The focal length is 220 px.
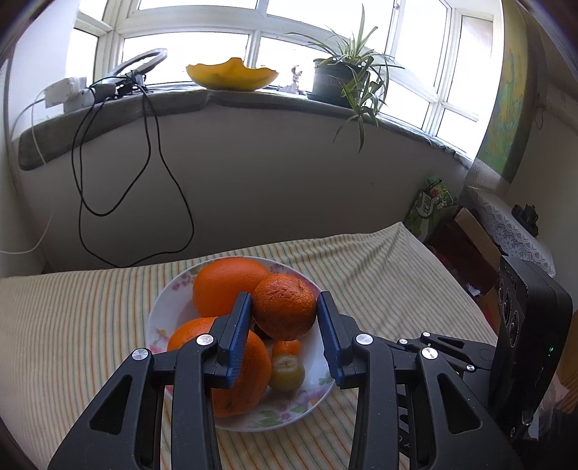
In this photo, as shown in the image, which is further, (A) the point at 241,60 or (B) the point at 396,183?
(B) the point at 396,183

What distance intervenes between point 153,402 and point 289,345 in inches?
5.44

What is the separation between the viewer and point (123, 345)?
0.159 m

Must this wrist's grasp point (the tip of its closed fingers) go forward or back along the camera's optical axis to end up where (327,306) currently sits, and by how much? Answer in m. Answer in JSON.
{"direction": "back", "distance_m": 0.030}

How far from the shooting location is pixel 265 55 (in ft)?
2.704

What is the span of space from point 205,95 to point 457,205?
854 millimetres

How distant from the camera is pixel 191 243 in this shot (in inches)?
18.67

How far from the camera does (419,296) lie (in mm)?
278

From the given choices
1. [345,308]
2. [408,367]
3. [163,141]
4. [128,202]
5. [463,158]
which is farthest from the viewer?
[463,158]

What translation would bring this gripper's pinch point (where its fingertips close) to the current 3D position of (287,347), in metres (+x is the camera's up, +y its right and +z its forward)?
(-0.055, 0.003, 0.041)

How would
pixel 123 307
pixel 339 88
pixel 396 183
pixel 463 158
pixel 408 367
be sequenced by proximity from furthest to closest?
pixel 463 158, pixel 396 183, pixel 339 88, pixel 123 307, pixel 408 367

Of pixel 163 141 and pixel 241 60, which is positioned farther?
pixel 163 141

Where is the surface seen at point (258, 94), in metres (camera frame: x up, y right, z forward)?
(0.261, -0.047, 0.333)

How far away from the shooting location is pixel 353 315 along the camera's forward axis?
0.244 meters

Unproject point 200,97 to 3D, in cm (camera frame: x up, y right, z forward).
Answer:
(23.5, -13.9, 29.0)

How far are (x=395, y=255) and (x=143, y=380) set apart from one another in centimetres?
36.8

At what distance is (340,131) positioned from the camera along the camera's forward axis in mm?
436

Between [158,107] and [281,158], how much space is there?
0.258 metres

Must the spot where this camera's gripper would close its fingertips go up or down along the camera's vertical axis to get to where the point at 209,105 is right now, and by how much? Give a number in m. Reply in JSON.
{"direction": "up", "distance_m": 0.261}

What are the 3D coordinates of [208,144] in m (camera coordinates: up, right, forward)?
(0.172, -0.135, 0.353)

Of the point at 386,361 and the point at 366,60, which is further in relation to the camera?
the point at 366,60

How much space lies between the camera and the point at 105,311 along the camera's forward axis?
177 mm

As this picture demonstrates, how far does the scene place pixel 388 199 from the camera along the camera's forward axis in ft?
2.143

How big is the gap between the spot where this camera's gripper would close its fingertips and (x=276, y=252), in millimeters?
174

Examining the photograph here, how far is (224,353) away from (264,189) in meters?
0.420

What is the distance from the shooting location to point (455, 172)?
722mm

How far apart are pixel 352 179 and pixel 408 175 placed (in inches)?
9.58
